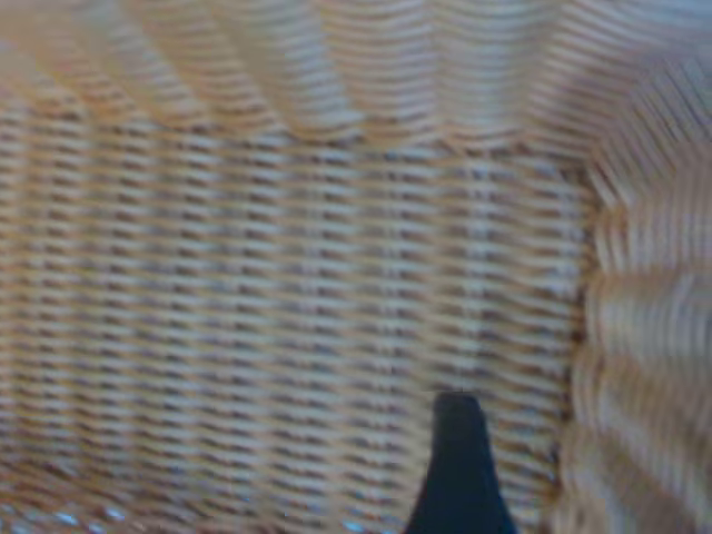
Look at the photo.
I'd like the distance from the camera to point [466, 485]. Use centimeters.
It's 9.2 centimeters away.
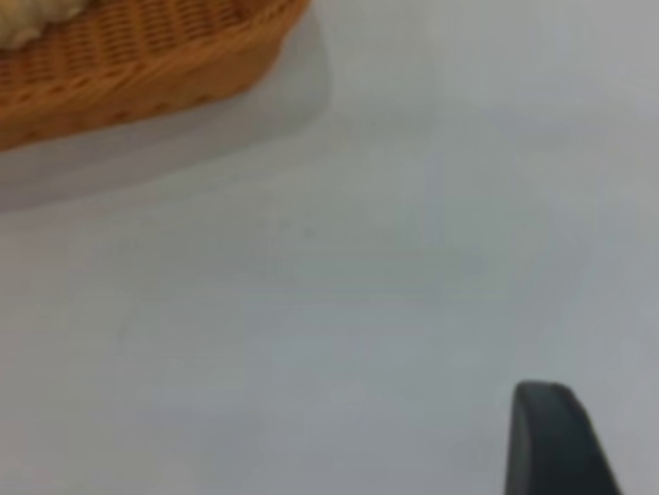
I'd like the distance from the camera to point [201, 321]. Use centimeters.
It's 43.7 centimeters away.
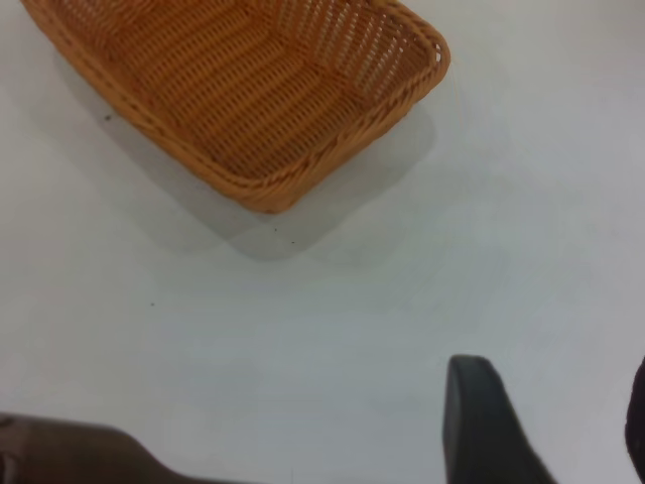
I'd like the distance from the camera to the basket at [233, 91]. Use centimeters.
It's 50.2 centimeters away.
